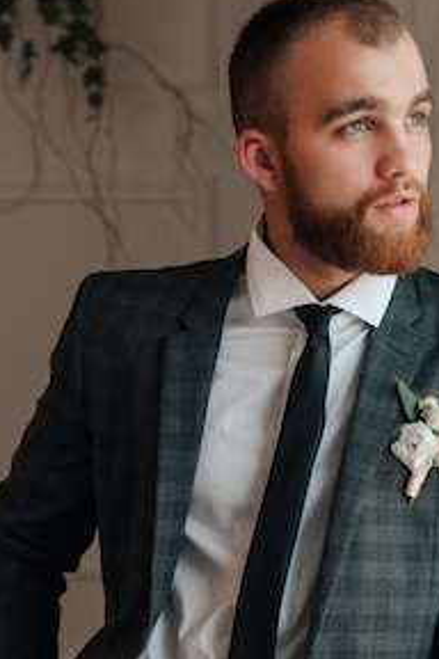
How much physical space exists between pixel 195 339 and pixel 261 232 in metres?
0.13

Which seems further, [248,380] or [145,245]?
[145,245]

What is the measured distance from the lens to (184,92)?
138 inches

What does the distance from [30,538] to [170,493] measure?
0.27 metres

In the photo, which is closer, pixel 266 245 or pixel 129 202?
pixel 266 245

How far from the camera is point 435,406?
159cm

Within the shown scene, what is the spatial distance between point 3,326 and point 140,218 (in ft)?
1.11

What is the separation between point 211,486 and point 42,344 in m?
1.81

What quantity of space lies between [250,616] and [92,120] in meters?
2.01

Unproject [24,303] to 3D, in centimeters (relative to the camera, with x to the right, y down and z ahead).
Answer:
(-38, -5, 347)

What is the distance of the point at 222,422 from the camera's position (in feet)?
5.56

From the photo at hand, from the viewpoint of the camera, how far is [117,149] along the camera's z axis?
11.5 feet

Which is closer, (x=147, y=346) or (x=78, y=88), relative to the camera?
(x=147, y=346)

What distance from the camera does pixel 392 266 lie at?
1578mm

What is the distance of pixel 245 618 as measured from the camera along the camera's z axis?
63.5 inches

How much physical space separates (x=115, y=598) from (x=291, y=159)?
1.59 ft

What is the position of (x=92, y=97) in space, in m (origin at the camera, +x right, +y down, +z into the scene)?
(-0.24, -0.44, 3.40)

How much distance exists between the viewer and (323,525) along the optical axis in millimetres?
1642

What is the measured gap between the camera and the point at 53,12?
337 cm

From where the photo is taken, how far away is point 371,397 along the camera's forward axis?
1.62 meters

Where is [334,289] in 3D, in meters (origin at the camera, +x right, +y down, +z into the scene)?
(0.11, -0.04, 1.68)
